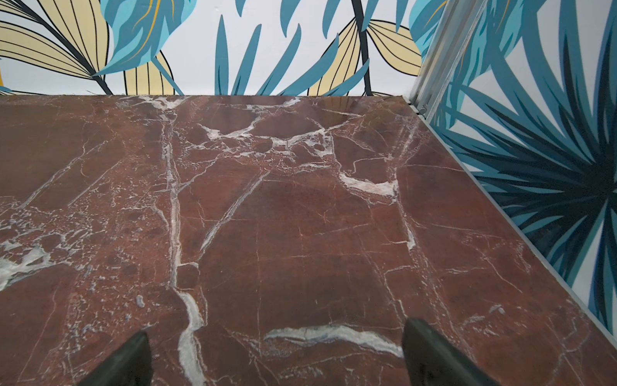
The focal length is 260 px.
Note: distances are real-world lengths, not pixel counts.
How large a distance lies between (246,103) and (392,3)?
25.4cm

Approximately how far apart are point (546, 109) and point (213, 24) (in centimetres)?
42.4

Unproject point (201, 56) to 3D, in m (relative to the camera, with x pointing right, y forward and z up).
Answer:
(-0.166, 0.378, 0.196)

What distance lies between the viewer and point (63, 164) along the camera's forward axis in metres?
0.25

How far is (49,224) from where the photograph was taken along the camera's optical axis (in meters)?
0.21

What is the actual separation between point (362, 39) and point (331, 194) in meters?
0.27

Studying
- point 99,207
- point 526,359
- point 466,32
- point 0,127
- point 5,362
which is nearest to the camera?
point 5,362

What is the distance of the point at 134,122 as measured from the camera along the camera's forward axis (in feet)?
1.04

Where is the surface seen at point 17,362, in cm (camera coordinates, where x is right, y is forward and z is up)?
(-18.3, 14.6, -9.9)

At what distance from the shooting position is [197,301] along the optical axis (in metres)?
0.19

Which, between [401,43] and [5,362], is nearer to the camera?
[5,362]

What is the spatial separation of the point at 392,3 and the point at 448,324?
39.6 centimetres

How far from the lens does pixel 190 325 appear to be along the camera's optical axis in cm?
17.8

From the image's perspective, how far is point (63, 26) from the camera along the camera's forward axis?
31.3cm

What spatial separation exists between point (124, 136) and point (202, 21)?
18.9 centimetres

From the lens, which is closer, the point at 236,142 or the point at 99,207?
the point at 99,207

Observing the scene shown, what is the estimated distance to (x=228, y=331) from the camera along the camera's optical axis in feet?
0.59

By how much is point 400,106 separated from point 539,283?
0.899 feet

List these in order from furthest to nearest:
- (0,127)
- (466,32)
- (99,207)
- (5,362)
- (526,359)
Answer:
(466,32)
(0,127)
(99,207)
(526,359)
(5,362)

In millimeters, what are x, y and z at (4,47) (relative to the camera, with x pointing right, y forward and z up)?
(-427, 309, 190)

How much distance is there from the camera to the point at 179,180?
0.863 feet

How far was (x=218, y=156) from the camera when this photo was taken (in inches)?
11.64

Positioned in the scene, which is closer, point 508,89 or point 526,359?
point 526,359
